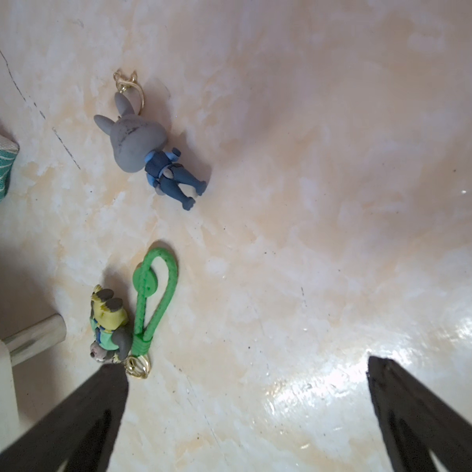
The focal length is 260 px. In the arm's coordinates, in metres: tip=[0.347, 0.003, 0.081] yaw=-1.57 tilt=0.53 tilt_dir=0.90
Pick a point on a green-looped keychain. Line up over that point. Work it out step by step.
Green-looped keychain: at (144, 277)
Spot straight below the gripper: (296, 306)
Error right in the image ≈ -0.115 m
Error up in the image ≈ 0.002 m
Image right, in the arm's axes = (cos(yaw), sin(yaw)) = (cos(-1.57), sin(-1.57)) = (0.001, -1.000)
Image up, in the arm's axes = (-sin(yaw), cos(yaw)) = (1.000, 0.001)
Move = error right · image right + error up · image up = -0.115 · (0.001, -1.000) + 0.002 · (1.000, 0.001) = (0.002, 0.115) m
Target = tip + move = (0.347, 0.003) + (0.002, 0.115) = (0.349, 0.118) m
Distance to move = √(0.002² + 0.115²) = 0.115 m
Lined up already (within 0.02 m)? 0.115 ≥ 0.02, so no
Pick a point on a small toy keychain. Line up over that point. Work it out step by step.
Small toy keychain: at (113, 345)
Spot straight below the gripper: (296, 306)
Error right in the image ≈ -0.142 m
Error up in the image ≈ -0.051 m
Image right, in the arm's axes = (cos(yaw), sin(yaw)) = (cos(-1.57), sin(-1.57)) = (0.001, -1.000)
Image up, in the arm's axes = (-sin(yaw), cos(yaw)) = (1.000, 0.001)
Move = error right · image right + error up · image up = -0.142 · (0.001, -1.000) + (-0.051) · (1.000, 0.001) = (-0.051, 0.142) m
Target = tip + move = (0.347, 0.003) + (-0.051, 0.142) = (0.296, 0.145) m
Distance to move = √((-0.051)² + 0.142²) = 0.151 m
Lined up already (within 0.02 m)? 0.151 ≥ 0.02, so no
